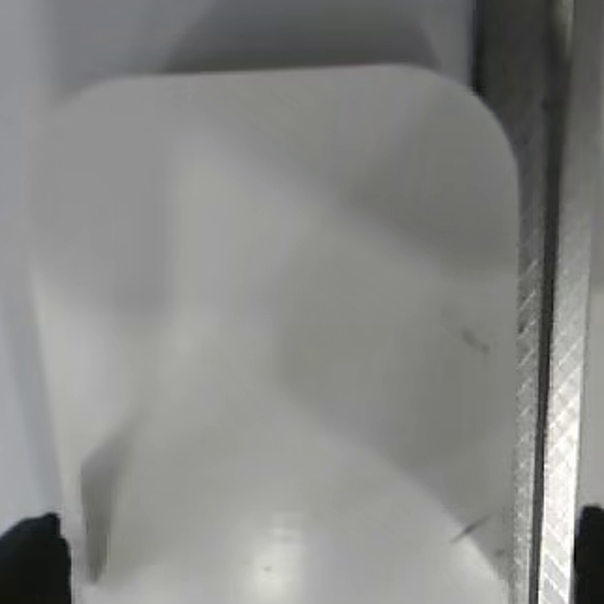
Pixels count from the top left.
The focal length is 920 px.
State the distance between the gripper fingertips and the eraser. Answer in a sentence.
The eraser is 1.4 cm away.

